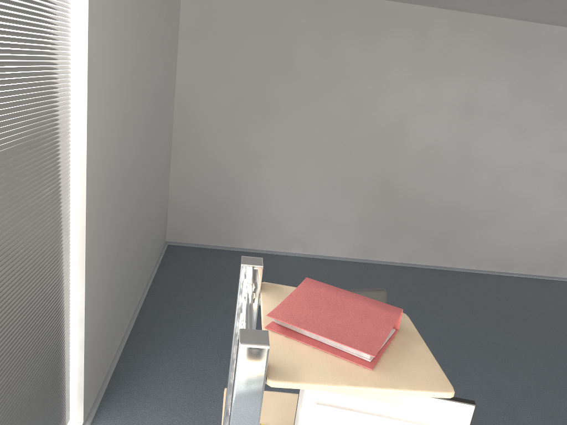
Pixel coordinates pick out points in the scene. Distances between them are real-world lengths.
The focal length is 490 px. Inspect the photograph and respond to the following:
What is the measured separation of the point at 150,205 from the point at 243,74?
186 cm

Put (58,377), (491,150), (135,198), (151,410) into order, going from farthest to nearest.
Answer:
1. (491,150)
2. (135,198)
3. (151,410)
4. (58,377)

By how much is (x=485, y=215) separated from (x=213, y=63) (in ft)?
12.2

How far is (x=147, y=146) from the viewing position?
4016 mm

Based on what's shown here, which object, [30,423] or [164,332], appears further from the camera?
[164,332]

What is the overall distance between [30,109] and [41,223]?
1.64 feet

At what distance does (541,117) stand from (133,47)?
473 centimetres

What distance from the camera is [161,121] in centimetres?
462

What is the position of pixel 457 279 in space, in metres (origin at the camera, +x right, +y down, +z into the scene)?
(2.10, 0.81, 5.92)

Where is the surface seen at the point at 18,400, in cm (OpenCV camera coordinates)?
(-111, 79, 206)

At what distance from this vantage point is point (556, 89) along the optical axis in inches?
222

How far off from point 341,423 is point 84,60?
6.33 feet

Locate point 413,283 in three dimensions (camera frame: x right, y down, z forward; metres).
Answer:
(1.49, 0.81, 5.65)

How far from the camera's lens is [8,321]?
1889mm

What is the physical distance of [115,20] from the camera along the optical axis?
2706mm

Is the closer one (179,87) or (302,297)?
(302,297)

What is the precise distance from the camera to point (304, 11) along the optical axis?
520 cm

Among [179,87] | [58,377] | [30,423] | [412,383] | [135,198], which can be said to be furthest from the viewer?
[179,87]

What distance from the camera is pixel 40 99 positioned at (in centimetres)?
197

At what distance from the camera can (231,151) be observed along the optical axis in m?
5.58

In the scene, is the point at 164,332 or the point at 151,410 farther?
the point at 164,332

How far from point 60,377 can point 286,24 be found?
4085 mm

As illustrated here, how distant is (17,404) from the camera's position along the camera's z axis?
2.06 metres
